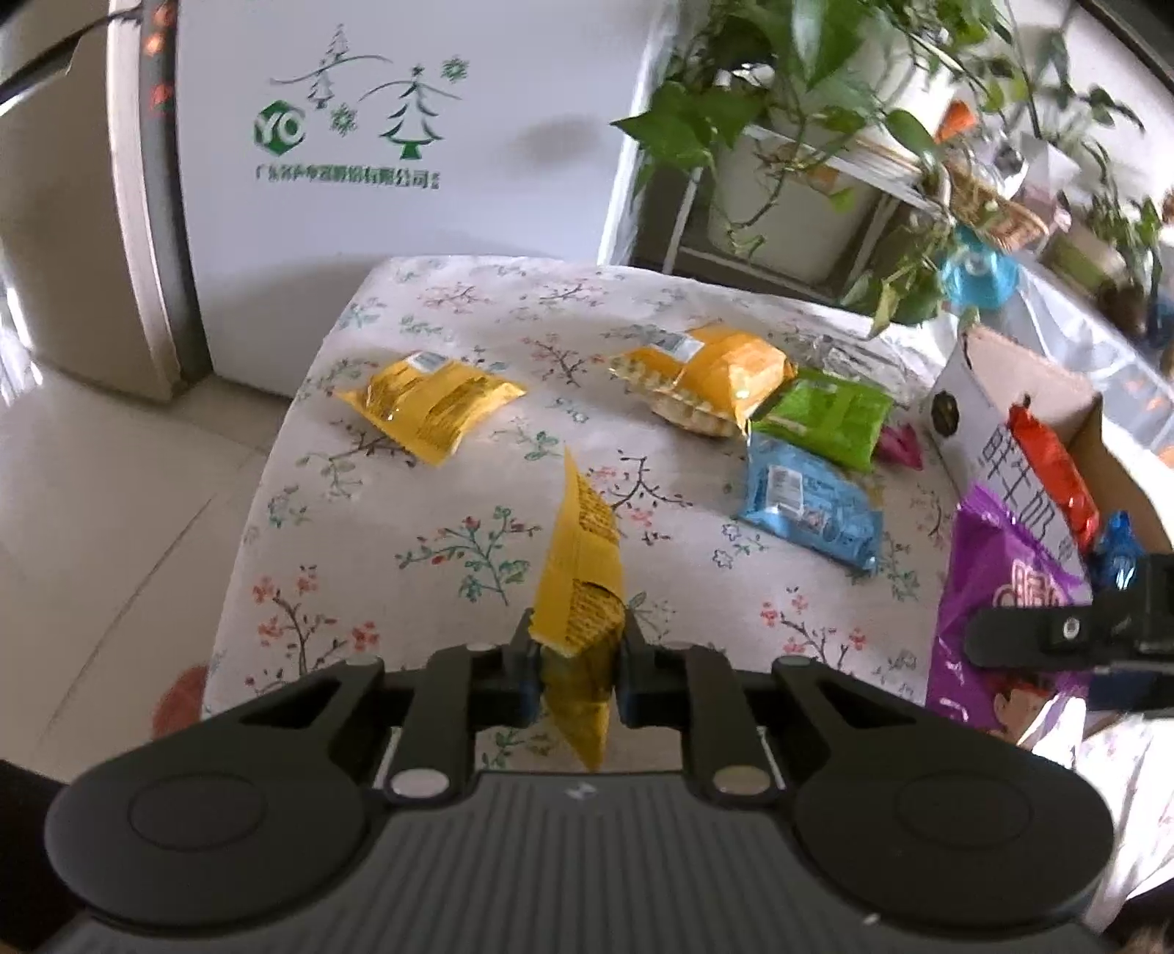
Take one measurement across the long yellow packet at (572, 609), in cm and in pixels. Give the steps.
Actual size ≈ 2.0 cm
Endpoints: (534, 604), (623, 617)
Size in pixels = √((623 - 534)² + (617 - 604)²) = 90 px
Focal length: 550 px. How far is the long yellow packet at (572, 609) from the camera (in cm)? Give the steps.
Distance from the camera = focal length · actual size / size in pixels = 550 · 2.0 / 90 = 12.2 cm
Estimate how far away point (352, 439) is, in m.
0.236
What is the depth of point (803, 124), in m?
0.338
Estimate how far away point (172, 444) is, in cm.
56.4
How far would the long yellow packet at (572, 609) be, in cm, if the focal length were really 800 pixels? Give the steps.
Distance from the camera = focal length · actual size / size in pixels = 800 · 2.0 / 90 = 17.8 cm
